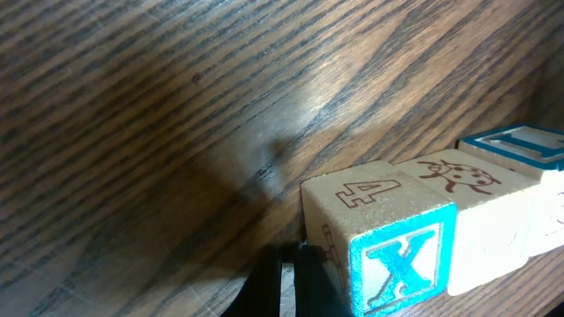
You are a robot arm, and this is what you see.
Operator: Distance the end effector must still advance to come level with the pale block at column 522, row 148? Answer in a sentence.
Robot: Only counting the approach direction, the pale block at column 522, row 148 is forward of the fingertip plane by 1.3 centimeters.
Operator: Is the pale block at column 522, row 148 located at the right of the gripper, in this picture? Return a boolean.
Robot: true
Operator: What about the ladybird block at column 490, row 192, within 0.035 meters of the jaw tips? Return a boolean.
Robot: false
